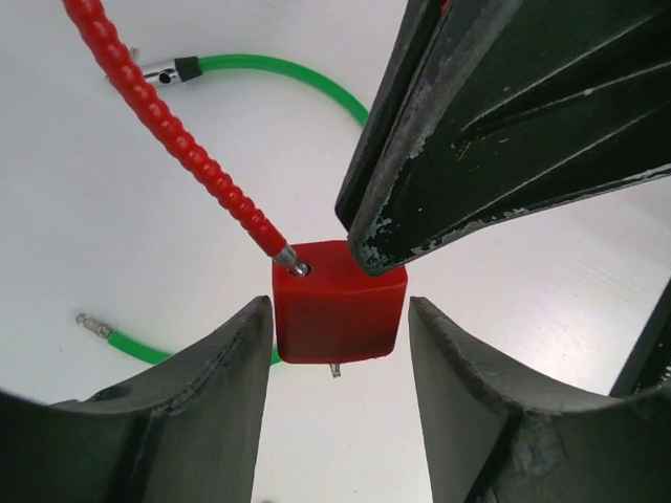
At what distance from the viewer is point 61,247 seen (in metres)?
0.406

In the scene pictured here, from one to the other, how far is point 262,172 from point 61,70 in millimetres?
224

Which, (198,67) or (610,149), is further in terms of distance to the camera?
(198,67)

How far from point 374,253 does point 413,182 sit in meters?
0.018

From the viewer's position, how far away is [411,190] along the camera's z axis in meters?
0.089

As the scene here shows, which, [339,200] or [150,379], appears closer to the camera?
[150,379]

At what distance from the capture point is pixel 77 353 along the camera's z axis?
1.281 feet

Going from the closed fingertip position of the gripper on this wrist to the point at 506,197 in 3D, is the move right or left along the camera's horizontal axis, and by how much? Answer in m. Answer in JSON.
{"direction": "right", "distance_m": 0.035}

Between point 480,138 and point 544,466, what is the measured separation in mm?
57

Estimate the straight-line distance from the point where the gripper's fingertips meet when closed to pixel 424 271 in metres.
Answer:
0.247

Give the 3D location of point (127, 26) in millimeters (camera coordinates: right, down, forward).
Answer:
(-201, -218, 438)

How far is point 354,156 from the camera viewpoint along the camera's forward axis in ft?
0.332

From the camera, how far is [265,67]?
41.7 cm

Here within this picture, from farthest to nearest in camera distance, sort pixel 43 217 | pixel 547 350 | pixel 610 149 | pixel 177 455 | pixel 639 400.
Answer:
pixel 43 217, pixel 547 350, pixel 610 149, pixel 177 455, pixel 639 400

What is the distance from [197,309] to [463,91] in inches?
13.86

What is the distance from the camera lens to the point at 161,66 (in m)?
0.409

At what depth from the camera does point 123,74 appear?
0.077m

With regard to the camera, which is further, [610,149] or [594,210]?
[594,210]

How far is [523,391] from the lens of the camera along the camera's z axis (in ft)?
0.237

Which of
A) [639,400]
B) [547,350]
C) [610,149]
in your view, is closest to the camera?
[639,400]

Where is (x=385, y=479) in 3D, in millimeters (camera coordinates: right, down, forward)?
(40, 184, 360)

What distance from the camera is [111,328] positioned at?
388 millimetres

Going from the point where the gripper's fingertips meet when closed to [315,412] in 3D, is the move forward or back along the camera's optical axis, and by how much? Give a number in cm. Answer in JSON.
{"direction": "forward", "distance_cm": 22.2}

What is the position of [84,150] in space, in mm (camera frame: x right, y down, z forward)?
(-232, -94, 420)

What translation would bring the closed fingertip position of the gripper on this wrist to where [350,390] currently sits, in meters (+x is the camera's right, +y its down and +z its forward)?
(0.011, 0.097, 0.223)

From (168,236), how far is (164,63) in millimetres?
157

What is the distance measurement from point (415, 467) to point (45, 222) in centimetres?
38.7
